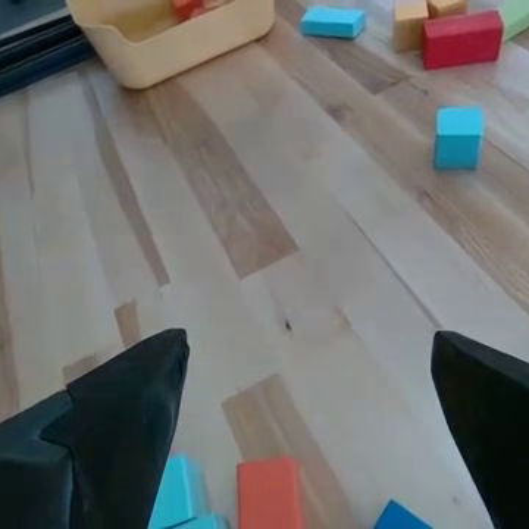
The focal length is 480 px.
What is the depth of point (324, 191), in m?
0.36
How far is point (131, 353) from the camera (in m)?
0.09
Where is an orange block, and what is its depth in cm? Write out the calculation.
Position in the image: (266, 478)
Edge pixels: (239, 495), (299, 492)
Size in pixels = √((299 − 239)² + (495 − 492)²) = 60 px
Real size ≈ 2.9 cm
Distance from the camera = focal length × real size / size in pixels = 480 × 2.9 / 60 = 23.2 cm
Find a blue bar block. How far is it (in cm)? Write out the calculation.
Position in the image: (459, 125)
Edge pixels: (458, 108), (458, 168)
Size in pixels = 168 − 108 = 60 px
Real size ≈ 4.3 cm
Distance from the camera = focal length × real size / size in pixels = 480 × 4.3 / 60 = 34.4 cm
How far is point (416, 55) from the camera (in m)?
0.44
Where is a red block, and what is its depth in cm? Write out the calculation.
Position in the image: (462, 37)
Edge pixels: (424, 44), (501, 34)
Size in pixels = √((501 − 424)² + (44 − 34)²) = 78 px
Real size ≈ 6.2 cm
Distance from the camera = focal length × real size / size in pixels = 480 × 6.2 / 78 = 38.2 cm
